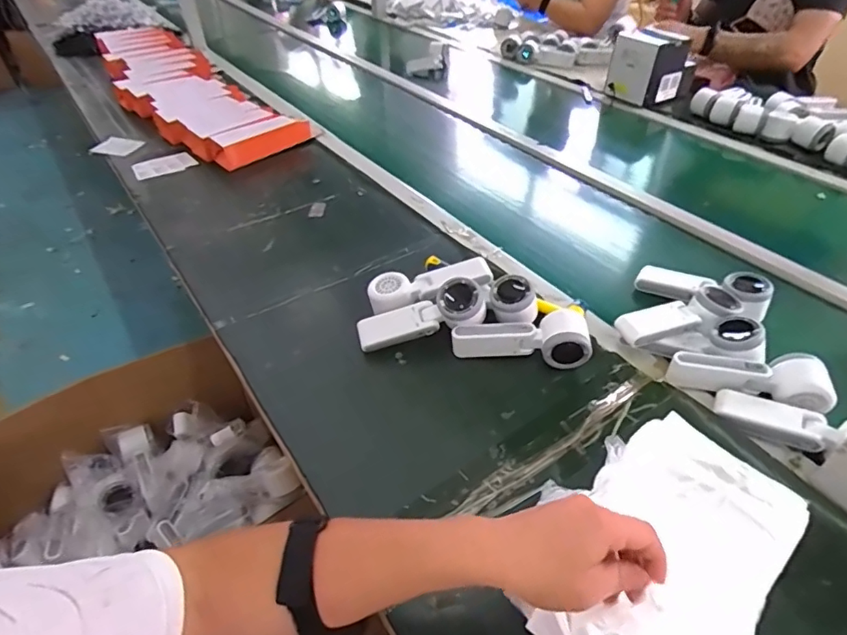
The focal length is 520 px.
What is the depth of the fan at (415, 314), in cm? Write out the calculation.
Edge pixels: (357, 330), (483, 295)
Actual size: about 17.0 cm
Apparent size = sqrt((483 - 357)^2 + (330 - 295)^2) = 131 px
Depth = focal length * actual size / apparent size = 520 * 17.0 / 131 = 67.5 cm
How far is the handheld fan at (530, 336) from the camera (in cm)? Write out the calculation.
Edge pixels: (454, 355), (589, 331)
Actual size: about 17.1 cm
Apparent size = sqrt((589 - 454)^2 + (355 - 331)^2) = 137 px
Depth = focal length * actual size / apparent size = 520 * 17.1 / 137 = 64.9 cm
